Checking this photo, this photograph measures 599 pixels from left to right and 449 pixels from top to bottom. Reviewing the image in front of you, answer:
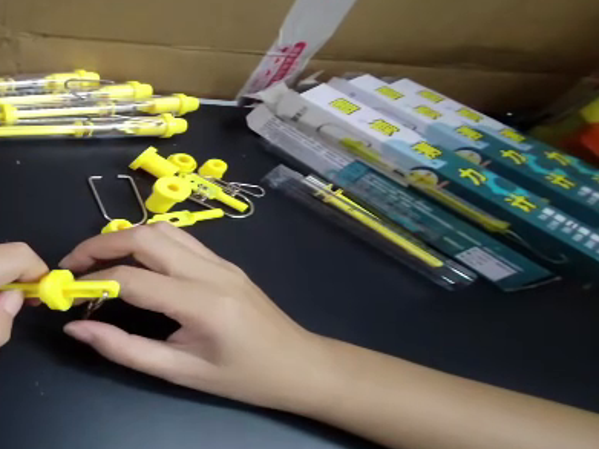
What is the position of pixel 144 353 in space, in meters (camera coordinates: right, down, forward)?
(-0.062, 0.077, 0.226)

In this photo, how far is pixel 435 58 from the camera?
522mm

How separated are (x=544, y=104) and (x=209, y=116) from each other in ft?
1.067

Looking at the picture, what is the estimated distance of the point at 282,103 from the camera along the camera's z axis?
0.424 metres

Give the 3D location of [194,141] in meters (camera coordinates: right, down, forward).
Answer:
(-0.078, -0.092, 0.441)

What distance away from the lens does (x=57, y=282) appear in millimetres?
193

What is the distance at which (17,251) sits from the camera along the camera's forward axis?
182 mm

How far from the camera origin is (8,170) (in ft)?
0.967

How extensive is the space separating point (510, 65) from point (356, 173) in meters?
0.223

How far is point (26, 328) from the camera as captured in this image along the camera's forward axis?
0.718ft

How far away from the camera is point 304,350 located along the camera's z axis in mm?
261

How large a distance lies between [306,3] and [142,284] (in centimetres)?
32.1

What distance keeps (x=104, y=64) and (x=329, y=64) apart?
0.615 ft

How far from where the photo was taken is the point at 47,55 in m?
0.354

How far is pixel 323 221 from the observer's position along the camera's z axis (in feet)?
1.306

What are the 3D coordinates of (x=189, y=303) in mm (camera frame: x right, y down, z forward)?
(-41, 45, 221)
